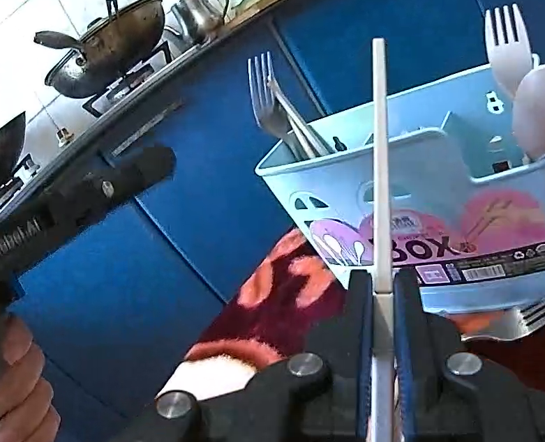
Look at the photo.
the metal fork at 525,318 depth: 9.0in
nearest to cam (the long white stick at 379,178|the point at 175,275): the long white stick at 379,178
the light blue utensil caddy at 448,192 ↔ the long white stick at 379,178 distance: 3.3in
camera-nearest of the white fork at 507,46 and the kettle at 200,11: the white fork
